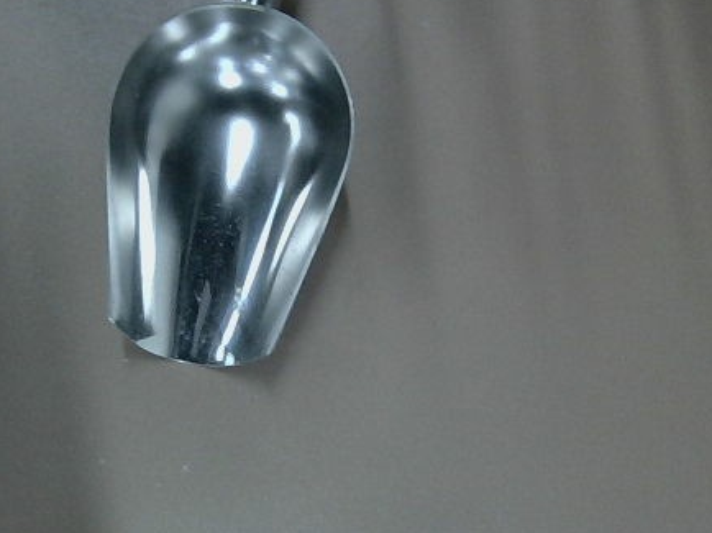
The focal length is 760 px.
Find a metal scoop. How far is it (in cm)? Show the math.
Pixel: (230, 135)
Edge pixels: (110, 129), (349, 143)
Size in the image = √((349 − 110)² + (143 − 129)²) = 239 px
Actual size ≈ 9.4 cm
Depth = focal length × actual size ÷ size in the image = 760 × 9.4 ÷ 239 = 29.9 cm
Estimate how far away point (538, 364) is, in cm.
34.4
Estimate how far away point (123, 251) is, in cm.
30.5
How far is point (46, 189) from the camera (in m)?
0.331
